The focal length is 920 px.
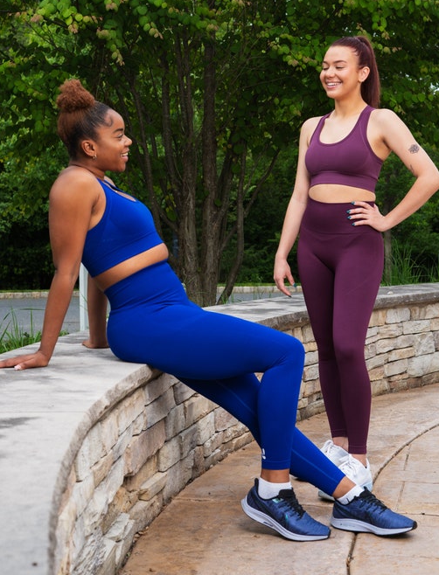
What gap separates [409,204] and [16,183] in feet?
53.0

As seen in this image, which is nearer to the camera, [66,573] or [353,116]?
[66,573]

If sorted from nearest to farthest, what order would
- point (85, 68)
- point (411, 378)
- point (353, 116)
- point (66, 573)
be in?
point (66, 573)
point (353, 116)
point (411, 378)
point (85, 68)

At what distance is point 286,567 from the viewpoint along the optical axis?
3.21 metres

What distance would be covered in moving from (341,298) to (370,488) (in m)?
0.85

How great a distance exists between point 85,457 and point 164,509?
129cm

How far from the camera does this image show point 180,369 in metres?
3.53

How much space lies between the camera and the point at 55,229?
11.0ft

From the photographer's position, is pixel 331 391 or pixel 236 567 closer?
pixel 236 567

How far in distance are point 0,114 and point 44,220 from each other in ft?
46.5

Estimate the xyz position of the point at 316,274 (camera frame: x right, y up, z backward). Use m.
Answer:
(0.43, 0.06, -4.04)

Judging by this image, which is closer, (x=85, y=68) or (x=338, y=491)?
(x=338, y=491)

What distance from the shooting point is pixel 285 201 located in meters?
23.2

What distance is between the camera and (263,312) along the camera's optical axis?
5.65 m

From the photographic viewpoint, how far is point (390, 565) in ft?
10.5

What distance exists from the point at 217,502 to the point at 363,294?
3.61ft

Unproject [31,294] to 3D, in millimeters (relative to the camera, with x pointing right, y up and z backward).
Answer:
(-4362, -152, -21223)

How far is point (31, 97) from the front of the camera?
8.95 meters

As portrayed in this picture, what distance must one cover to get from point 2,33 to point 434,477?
7.28 metres

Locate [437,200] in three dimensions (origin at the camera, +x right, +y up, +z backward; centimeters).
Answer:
(503, 201, -2112)

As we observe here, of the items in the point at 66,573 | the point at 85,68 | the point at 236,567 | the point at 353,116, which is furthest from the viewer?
the point at 85,68

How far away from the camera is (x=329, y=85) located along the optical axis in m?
4.00

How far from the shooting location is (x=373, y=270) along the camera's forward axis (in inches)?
155
